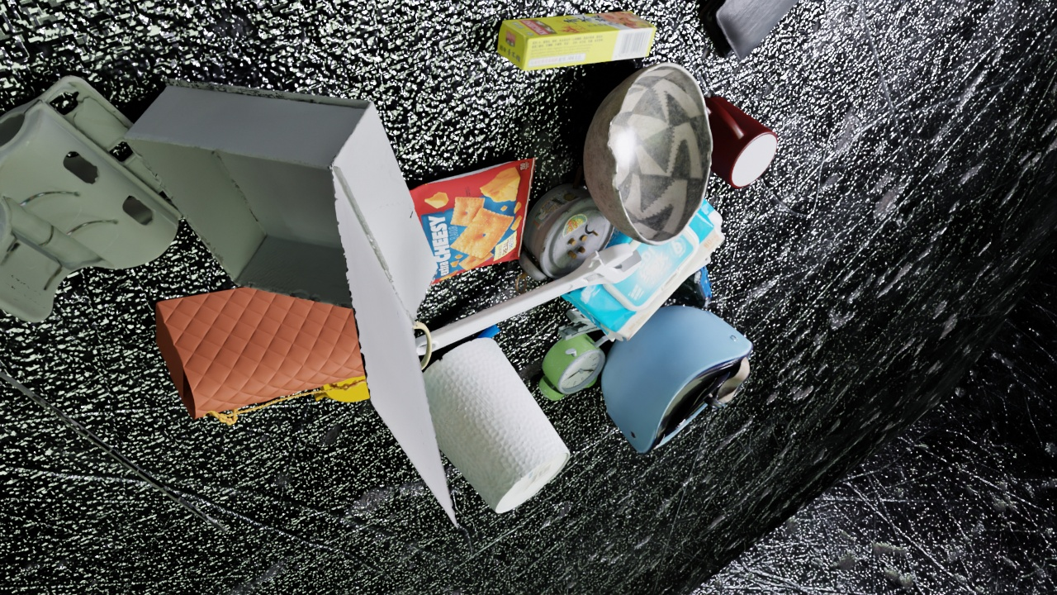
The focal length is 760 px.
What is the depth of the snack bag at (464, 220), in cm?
73.7
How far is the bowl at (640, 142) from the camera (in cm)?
77.3
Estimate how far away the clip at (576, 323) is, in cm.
100.4
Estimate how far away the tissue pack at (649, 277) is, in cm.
90.2
